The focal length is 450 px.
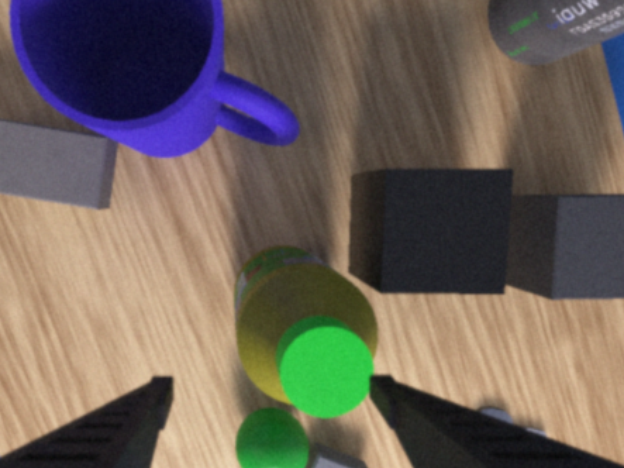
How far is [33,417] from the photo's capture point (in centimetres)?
23.5

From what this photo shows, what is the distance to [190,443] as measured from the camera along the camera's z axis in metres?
0.255

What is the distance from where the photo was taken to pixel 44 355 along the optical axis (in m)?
0.234

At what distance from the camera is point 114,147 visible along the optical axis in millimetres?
225

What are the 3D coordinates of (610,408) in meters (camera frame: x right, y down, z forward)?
(0.168, 0.102, 0.302)

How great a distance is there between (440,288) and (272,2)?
16.8 cm

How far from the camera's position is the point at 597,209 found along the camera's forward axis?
0.234 meters

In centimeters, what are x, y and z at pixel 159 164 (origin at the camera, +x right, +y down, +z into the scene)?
(-8.6, -3.9, 23.8)

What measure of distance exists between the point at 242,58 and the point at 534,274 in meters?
0.183

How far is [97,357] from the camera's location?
0.788 ft

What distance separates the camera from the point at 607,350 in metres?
0.298

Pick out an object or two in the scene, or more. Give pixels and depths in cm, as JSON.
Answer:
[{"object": "block", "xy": [40, 162], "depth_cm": 20.2}, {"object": "bottle", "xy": [304, 331], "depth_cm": 14.5}, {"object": "cube", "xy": [430, 230], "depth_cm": 21.2}, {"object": "ball", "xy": [272, 447], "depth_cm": 22.6}, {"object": "mug", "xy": [134, 35], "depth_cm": 21.8}]

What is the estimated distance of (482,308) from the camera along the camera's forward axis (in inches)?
11.08
